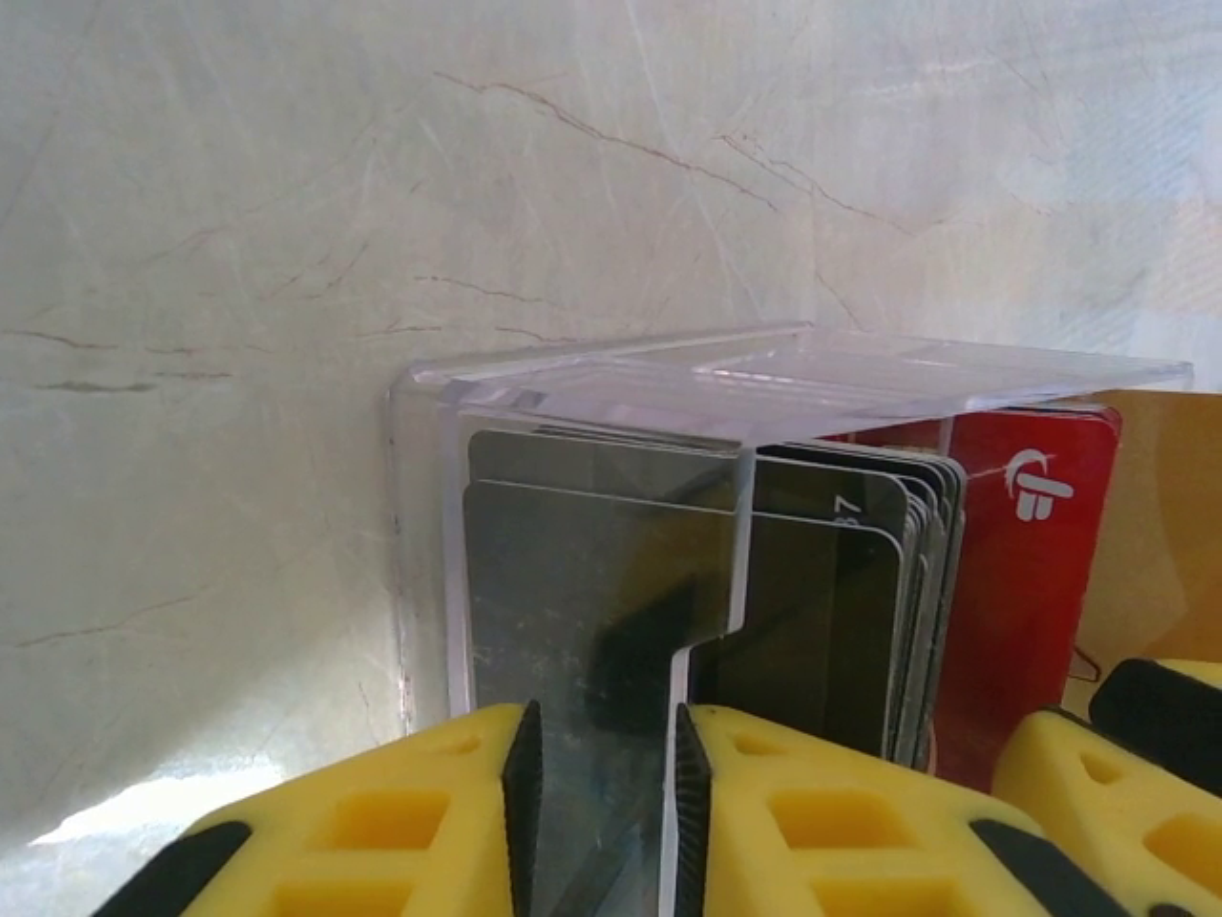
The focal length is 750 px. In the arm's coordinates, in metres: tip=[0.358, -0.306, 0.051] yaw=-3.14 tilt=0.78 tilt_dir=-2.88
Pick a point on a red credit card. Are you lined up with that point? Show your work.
Red credit card: pixel (1037, 463)
Going straight down, the gripper lands at: (578, 726)
Offset right in the image ≈ 0.059 m
Offset up in the image ≈ 0.030 m
Image right, in the arm's axes = (cos(yaw), sin(yaw)) = (cos(-3.14), sin(-3.14)) = (-1.000, -0.002)
Image up, in the arm's axes = (-sin(yaw), cos(yaw)) = (0.002, -1.000)
Move = offset right * image right + offset up * image up = 0.059 * (-1.000, -0.002) + 0.030 * (0.002, -1.000) = (-0.059, -0.030) m
Target = tip + move = (0.358, -0.306) + (-0.059, -0.030) = (0.299, -0.336) m
Length of the move = sqrt((-0.059)^2 + (-0.030)^2) = 0.066 m
Lined up (within 0.02 m)? 0.066 >= 0.02, so no
